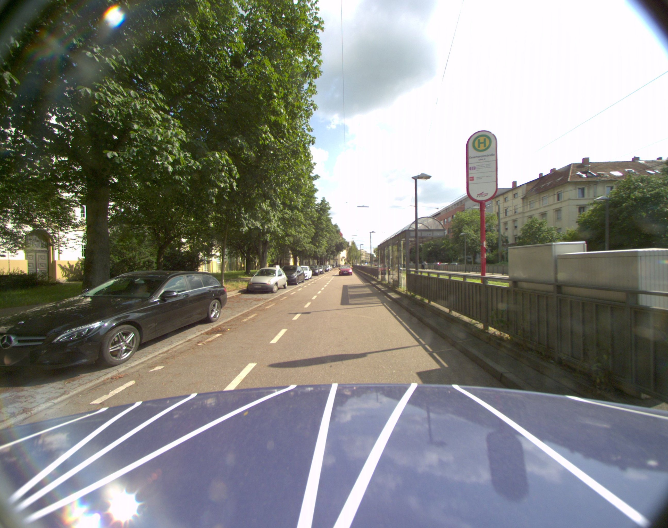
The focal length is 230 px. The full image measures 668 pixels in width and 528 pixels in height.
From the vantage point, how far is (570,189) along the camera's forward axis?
41.3 m

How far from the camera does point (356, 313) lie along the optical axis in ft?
25.9

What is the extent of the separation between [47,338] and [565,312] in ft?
21.6

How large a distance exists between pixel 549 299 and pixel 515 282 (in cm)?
63

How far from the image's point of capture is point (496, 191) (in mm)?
4401

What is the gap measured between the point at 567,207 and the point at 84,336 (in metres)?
60.0

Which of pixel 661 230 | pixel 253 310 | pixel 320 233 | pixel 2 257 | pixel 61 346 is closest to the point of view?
pixel 61 346

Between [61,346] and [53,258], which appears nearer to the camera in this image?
[61,346]

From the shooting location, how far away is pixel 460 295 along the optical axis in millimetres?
5083

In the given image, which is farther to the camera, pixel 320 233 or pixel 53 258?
pixel 320 233

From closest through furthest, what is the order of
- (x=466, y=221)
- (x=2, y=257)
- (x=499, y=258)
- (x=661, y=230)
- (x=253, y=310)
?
(x=253, y=310)
(x=2, y=257)
(x=661, y=230)
(x=499, y=258)
(x=466, y=221)

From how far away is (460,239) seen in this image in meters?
43.2

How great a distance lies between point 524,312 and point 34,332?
694 centimetres

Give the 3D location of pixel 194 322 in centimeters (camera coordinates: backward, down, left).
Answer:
(-606, 145, 364)

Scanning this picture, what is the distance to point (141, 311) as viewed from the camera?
4.43 m

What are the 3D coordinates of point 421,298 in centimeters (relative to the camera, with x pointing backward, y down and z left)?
(-763, 103, -279)

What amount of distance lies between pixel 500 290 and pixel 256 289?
11340 millimetres

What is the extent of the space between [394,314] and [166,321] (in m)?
6.03

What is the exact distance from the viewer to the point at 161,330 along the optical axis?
188 inches

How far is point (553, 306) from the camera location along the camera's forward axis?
2.81m

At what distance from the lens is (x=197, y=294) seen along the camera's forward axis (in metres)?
6.11

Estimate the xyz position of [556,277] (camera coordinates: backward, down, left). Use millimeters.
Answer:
(-2771, 126, -2614)

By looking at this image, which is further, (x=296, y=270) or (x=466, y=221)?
(x=466, y=221)
